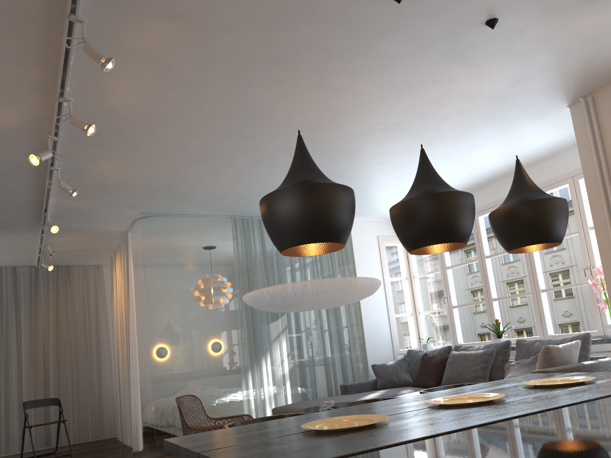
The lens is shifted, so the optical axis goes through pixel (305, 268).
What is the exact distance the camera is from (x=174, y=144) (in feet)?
14.2

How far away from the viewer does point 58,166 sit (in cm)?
451

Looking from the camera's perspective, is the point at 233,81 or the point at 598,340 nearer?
the point at 233,81

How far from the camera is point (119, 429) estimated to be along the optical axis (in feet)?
24.7

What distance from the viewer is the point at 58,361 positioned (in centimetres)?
803

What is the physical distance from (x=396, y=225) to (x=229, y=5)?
1.43 metres

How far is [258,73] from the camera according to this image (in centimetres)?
339

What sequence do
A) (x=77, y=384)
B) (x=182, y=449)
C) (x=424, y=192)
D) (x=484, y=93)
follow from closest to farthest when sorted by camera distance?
1. (x=182, y=449)
2. (x=424, y=192)
3. (x=484, y=93)
4. (x=77, y=384)

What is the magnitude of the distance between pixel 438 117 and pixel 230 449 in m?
3.43

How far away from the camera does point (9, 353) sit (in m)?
7.77

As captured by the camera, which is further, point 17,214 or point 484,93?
point 17,214

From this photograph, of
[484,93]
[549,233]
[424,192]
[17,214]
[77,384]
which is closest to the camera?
[424,192]

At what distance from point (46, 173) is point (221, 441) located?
353 centimetres

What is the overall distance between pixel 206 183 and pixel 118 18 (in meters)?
2.66

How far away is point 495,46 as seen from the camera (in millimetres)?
3402

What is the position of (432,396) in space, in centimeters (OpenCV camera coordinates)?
(69, 70, 287)

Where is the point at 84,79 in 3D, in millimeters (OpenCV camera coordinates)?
(-1359, -1162, 3243)

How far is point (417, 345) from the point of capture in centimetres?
758

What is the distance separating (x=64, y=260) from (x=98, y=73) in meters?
5.50

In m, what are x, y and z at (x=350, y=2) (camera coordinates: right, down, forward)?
(0.24, -1.41, 2.80)

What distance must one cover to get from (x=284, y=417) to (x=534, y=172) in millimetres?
4421

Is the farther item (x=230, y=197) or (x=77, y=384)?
(x=77, y=384)

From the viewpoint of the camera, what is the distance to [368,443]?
169 centimetres
